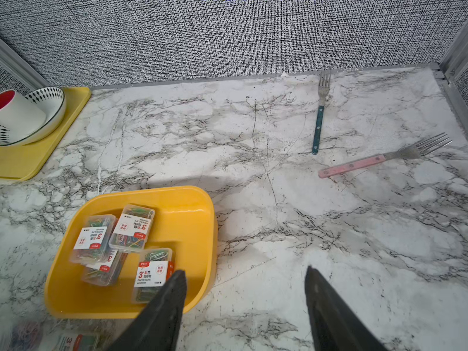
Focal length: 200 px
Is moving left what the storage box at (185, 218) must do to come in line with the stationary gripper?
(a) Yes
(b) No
(b) No
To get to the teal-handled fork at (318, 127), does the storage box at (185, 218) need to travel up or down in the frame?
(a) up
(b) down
(a) up
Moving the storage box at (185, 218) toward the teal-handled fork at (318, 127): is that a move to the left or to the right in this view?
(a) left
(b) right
(b) right
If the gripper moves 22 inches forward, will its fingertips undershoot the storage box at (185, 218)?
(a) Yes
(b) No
(b) No
